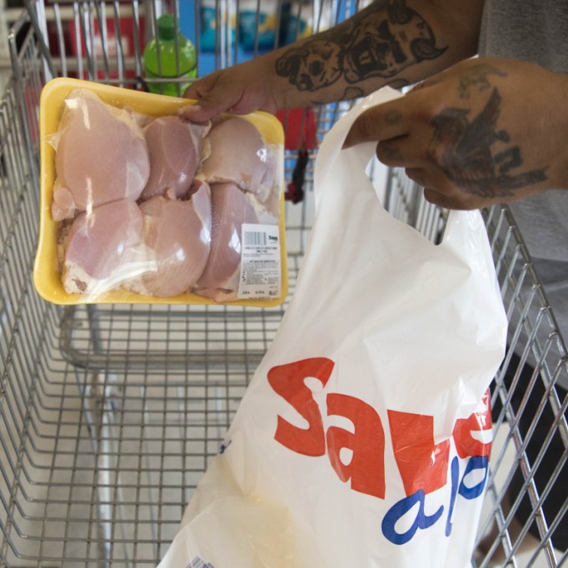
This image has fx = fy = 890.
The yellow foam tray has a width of 273 mm.
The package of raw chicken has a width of 276 mm.
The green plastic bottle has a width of 73 mm.
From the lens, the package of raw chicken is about 973 mm away.
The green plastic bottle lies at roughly 1245 mm from the camera.
